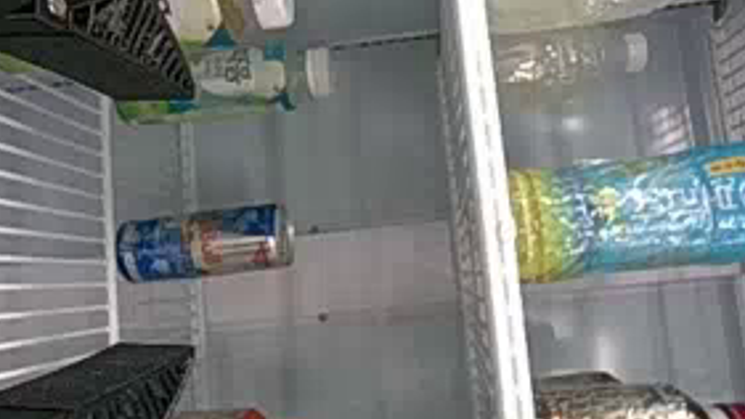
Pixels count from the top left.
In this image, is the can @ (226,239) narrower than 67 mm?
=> Yes
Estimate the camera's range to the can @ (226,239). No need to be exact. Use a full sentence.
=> The camera's distance to the can @ (226,239) comes out to 440 mm.
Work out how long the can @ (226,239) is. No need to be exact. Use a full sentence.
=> The estimate for the length of the can @ (226,239) is 135 mm.
